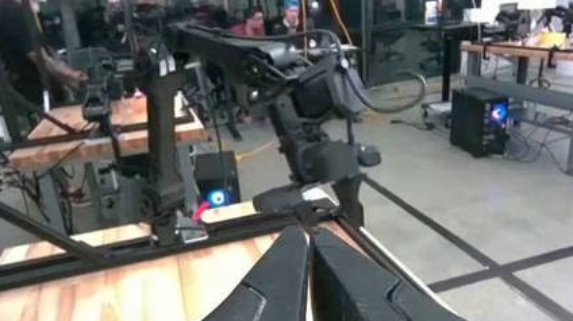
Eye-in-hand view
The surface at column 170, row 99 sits 755mm from the camera.
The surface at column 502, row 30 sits 3638mm from the camera.
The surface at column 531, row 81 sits 3583mm from the camera.
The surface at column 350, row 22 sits 4988mm from the camera.
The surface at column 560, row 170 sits 3271mm from the camera.
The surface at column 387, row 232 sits 2618mm from the camera.
